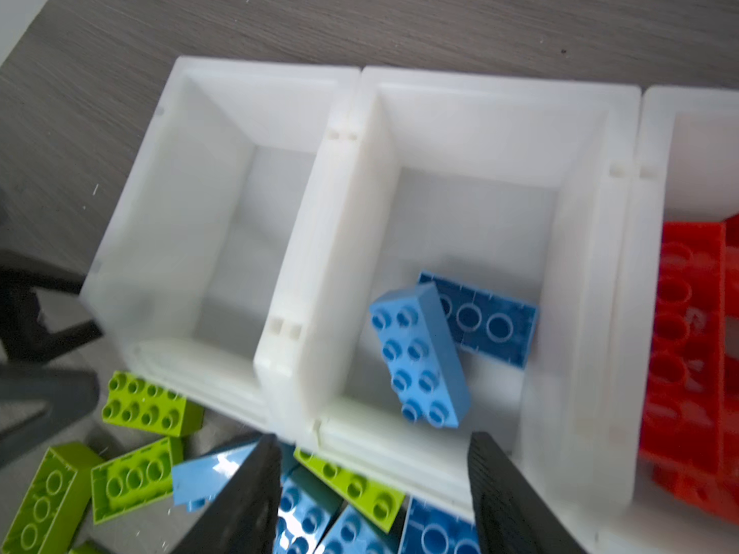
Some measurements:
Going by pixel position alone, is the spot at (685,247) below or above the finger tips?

In the image, the spot at (685,247) is above the finger tips.

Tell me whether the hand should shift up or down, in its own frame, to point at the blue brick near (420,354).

It's down.

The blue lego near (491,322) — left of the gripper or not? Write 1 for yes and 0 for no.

0

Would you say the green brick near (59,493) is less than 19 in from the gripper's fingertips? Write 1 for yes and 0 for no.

1

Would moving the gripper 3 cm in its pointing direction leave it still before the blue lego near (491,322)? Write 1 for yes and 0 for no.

1

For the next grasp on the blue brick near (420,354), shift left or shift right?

Looks like right.

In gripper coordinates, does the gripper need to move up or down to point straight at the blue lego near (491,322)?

Go down.

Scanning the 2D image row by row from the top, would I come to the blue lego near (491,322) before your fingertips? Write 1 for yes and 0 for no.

1.

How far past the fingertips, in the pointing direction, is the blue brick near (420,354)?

Approximately 6.0 cm.

